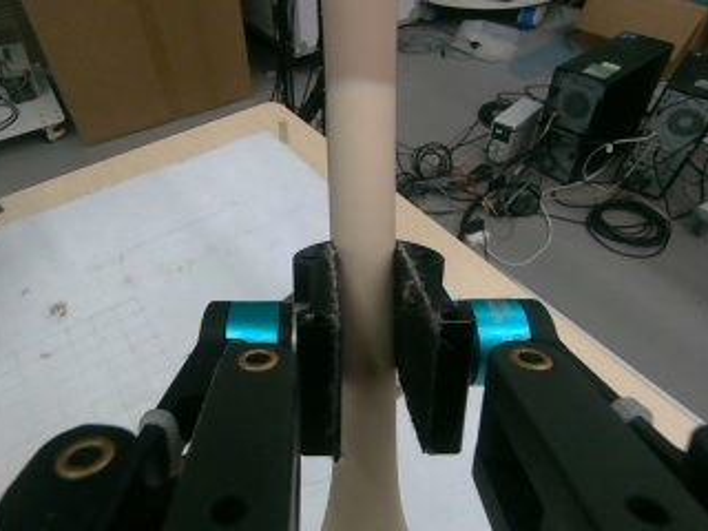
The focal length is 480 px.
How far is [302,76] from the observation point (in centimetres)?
217.3

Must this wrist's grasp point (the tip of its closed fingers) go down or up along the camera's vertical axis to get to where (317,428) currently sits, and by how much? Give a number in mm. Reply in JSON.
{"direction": "down", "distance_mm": 21}

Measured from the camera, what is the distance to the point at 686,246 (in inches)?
57.42

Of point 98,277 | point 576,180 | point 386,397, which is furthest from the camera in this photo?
point 576,180

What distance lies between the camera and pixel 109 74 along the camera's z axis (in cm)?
174.6

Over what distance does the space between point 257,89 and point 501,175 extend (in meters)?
1.166

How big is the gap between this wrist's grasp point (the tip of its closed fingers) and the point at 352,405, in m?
0.026

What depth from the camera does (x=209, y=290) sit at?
0.481m

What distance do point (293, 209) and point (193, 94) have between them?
1.653 m

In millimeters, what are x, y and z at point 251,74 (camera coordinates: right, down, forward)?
(-489, -906, 2237)

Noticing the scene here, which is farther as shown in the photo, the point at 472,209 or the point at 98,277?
the point at 472,209

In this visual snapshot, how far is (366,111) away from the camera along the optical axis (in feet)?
0.301

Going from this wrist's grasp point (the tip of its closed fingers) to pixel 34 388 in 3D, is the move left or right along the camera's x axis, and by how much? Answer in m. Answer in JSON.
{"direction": "left", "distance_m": 0.282}

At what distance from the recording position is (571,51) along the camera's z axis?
2382mm

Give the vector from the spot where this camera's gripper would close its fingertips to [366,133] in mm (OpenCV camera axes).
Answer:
(3, -32, -20)

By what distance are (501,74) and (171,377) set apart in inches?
87.45

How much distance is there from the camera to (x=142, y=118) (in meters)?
1.924

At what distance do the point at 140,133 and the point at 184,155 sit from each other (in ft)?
4.901

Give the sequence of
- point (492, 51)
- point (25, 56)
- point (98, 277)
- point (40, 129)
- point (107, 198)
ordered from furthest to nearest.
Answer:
1. point (492, 51)
2. point (25, 56)
3. point (40, 129)
4. point (107, 198)
5. point (98, 277)

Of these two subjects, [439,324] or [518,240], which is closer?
[439,324]

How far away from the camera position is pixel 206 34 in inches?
72.15

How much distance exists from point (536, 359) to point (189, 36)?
205.8cm

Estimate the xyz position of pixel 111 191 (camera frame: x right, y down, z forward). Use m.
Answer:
(-0.313, -0.096, 0.596)

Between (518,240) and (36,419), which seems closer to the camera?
(36,419)

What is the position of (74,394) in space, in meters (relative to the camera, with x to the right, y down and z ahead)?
(-0.244, 0.113, 0.398)

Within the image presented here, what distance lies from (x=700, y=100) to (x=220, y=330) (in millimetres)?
1655

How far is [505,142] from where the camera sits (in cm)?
164.5
